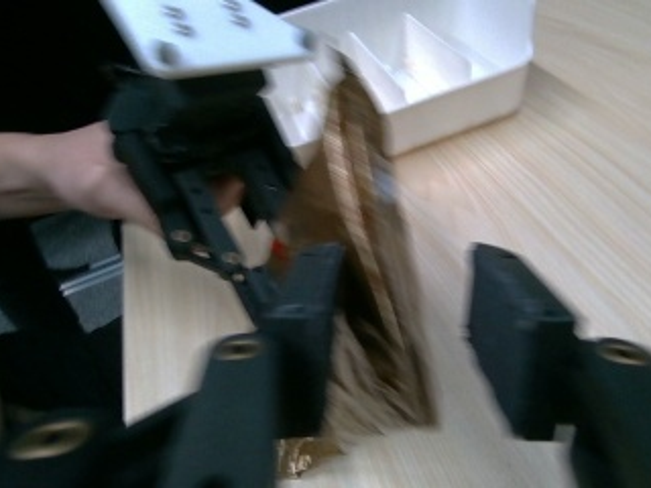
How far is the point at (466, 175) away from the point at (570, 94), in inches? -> 5.5 in
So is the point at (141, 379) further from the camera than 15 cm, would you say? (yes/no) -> yes
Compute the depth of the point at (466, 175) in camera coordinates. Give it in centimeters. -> 33.7 cm
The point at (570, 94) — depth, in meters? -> 0.376 m
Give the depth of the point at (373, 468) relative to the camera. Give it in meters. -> 0.215 m
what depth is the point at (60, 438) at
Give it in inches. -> 2.3 in
